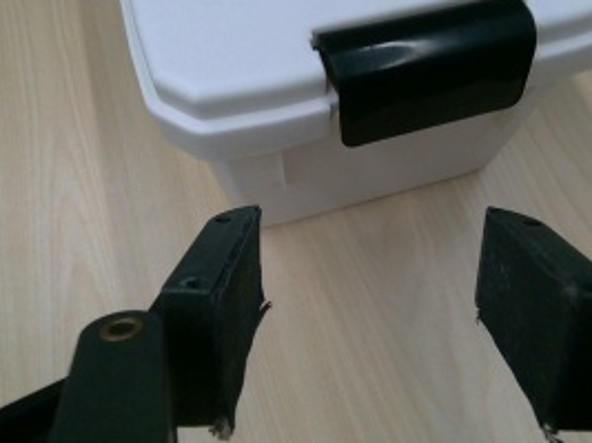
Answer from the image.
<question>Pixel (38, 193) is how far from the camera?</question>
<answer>The range from the camera to pixel (38, 193) is 11.4 inches.</answer>
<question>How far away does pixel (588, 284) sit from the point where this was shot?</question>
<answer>By my estimate, pixel (588, 284) is 2.7 inches from the camera.</answer>
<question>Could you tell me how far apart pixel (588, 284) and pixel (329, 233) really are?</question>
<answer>The distance of pixel (588, 284) from pixel (329, 233) is about 8.2 inches.</answer>
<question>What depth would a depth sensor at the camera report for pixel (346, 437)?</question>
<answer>The depth of pixel (346, 437) is 9.5 inches.</answer>
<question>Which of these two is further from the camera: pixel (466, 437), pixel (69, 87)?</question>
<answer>Of pixel (466, 437) and pixel (69, 87), the more remote from the camera is pixel (69, 87).</answer>
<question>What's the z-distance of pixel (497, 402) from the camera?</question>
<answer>The distance between the camera and pixel (497, 402) comes out to 9.6 inches.</answer>
